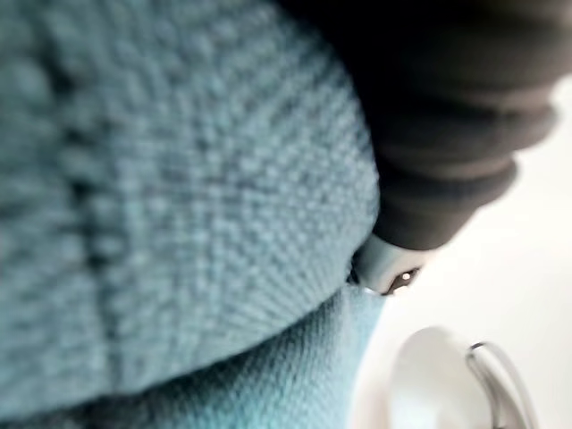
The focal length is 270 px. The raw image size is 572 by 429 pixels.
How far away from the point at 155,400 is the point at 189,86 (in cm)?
5.7

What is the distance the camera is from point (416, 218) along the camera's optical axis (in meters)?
0.08

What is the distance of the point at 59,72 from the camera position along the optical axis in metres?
0.04

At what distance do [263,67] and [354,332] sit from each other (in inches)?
3.15

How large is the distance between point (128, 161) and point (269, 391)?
0.06 m

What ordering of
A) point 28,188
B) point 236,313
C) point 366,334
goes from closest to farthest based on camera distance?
point 28,188 < point 236,313 < point 366,334

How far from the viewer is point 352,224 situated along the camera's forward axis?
7.4cm

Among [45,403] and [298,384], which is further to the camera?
[298,384]

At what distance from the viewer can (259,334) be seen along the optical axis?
6.4cm

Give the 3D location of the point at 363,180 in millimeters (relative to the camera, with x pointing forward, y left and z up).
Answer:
(70, -18, 11)

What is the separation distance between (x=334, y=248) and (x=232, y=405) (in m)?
0.04

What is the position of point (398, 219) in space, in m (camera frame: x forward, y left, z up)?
(0.079, -0.030, 0.001)

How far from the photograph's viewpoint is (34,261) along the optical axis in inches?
1.46

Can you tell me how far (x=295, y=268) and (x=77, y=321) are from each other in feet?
0.13

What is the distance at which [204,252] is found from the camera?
5.2cm

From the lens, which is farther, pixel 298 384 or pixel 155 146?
pixel 298 384

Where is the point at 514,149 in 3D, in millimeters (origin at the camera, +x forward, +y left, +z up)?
(63, -51, 17)

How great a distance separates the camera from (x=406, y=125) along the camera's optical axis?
6.2cm

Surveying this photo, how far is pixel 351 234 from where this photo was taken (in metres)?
0.07

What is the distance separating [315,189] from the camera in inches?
2.41

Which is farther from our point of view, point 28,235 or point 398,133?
point 398,133

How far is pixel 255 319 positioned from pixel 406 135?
0.179ft

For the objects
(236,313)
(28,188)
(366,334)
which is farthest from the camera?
(366,334)
